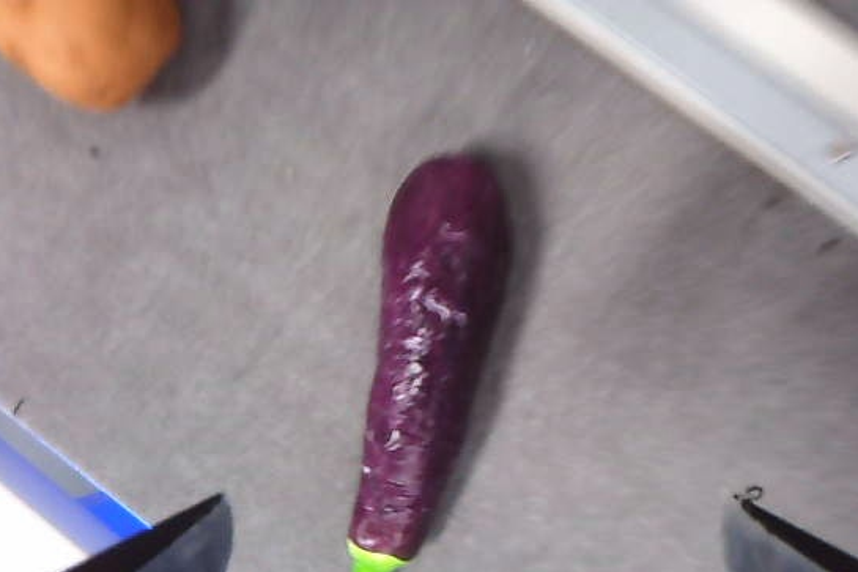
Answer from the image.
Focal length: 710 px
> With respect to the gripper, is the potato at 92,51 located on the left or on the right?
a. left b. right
a
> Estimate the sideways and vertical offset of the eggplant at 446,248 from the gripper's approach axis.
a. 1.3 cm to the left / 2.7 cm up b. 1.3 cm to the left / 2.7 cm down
a
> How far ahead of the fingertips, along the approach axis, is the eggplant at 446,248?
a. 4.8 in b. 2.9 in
a
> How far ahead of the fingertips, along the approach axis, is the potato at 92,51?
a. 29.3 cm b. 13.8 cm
b
